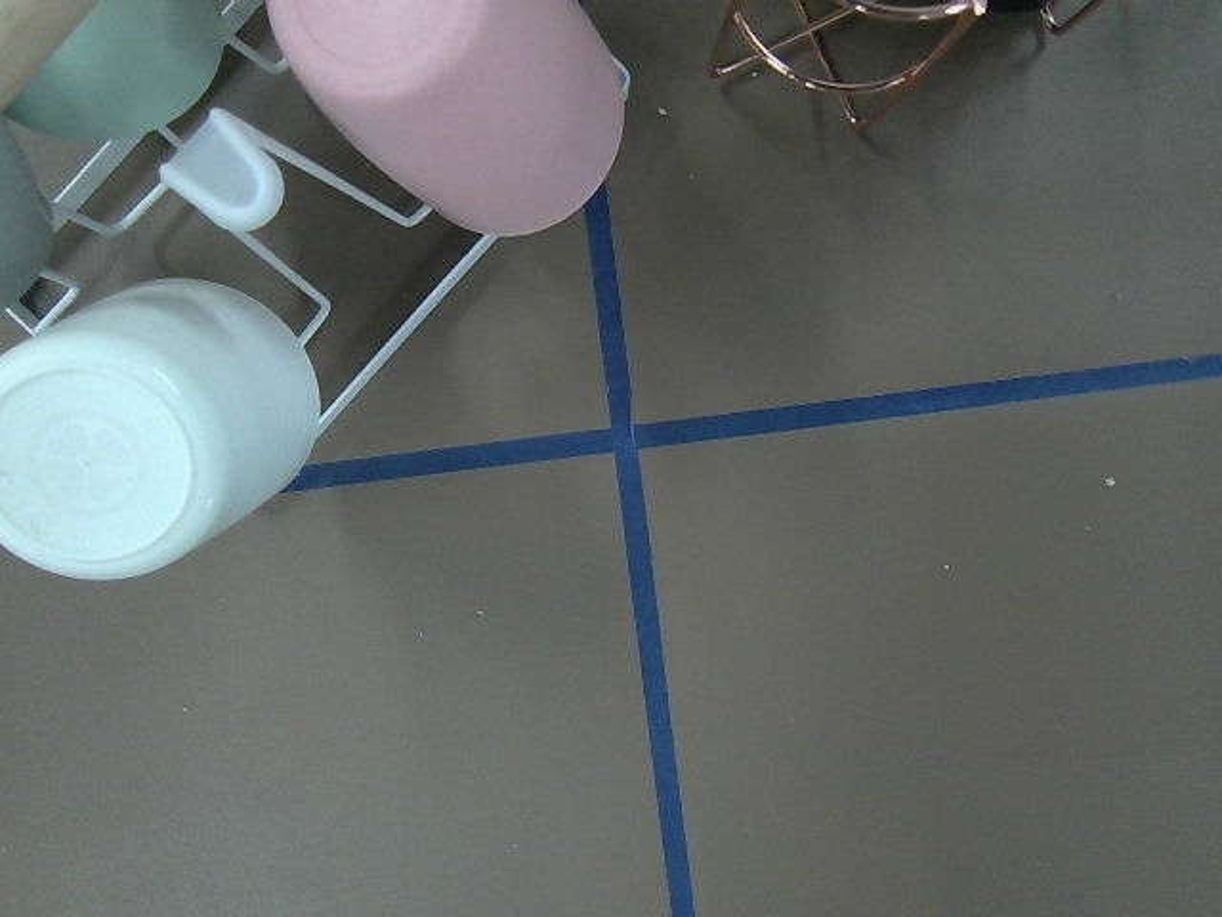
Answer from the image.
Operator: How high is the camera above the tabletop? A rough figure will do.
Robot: 36 cm
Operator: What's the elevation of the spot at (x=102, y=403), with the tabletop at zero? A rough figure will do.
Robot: 16 cm
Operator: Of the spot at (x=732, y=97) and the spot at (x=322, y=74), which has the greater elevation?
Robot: The spot at (x=322, y=74)
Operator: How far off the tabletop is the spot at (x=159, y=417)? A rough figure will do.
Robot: 16 cm
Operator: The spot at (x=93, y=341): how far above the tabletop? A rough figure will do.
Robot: 16 cm
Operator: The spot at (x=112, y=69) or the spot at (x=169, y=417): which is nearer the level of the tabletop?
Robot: The spot at (x=112, y=69)
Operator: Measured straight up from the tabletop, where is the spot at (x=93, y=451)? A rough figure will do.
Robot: 16 cm
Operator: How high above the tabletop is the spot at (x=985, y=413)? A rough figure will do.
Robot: 0 cm
